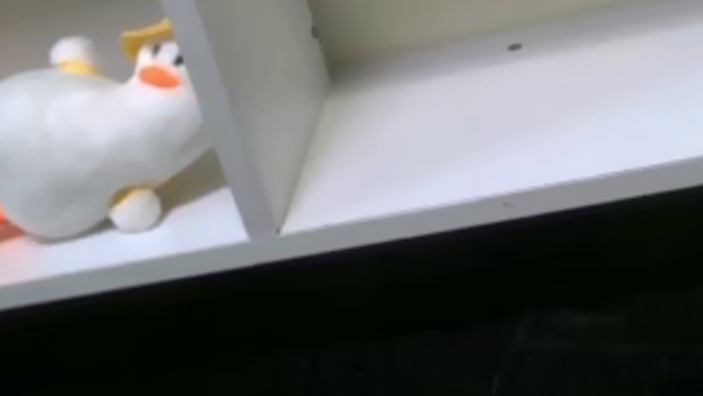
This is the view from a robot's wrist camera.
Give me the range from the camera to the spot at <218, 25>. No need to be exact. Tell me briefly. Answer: Estimated at 12 in.
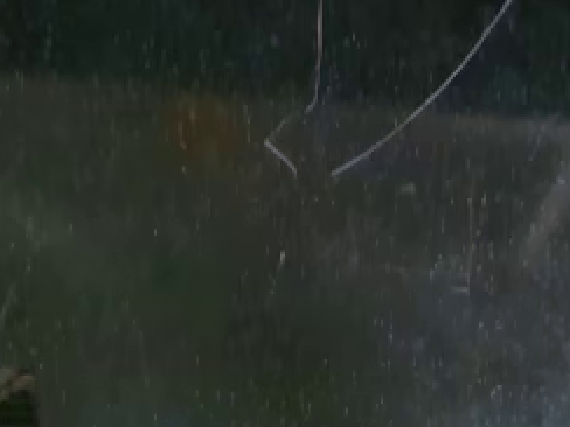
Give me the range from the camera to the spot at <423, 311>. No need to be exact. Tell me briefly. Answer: Estimated at 14 in.
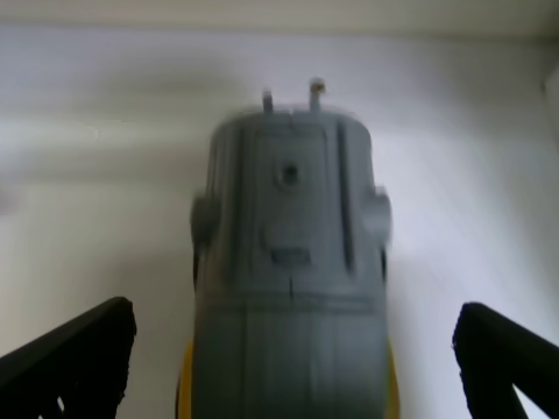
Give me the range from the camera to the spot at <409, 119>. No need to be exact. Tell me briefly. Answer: Estimated at 7 in.
